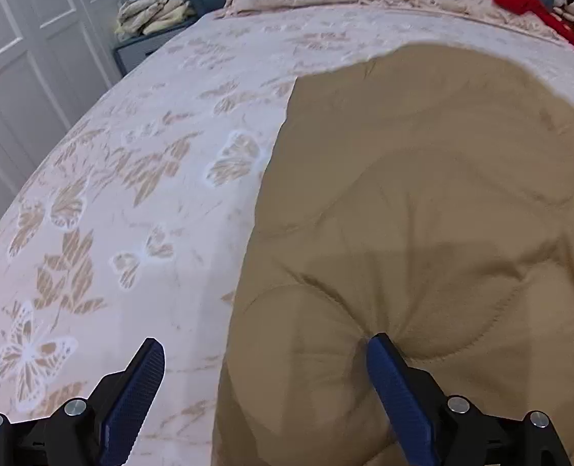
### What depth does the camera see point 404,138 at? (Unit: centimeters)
15.2 centimeters

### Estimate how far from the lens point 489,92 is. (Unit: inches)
6.3 inches

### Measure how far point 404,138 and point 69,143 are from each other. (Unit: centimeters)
54.2 centimeters

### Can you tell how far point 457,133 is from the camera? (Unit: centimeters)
14.3 centimeters

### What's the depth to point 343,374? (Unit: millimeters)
103 millimeters

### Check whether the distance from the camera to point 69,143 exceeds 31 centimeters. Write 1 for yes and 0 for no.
1

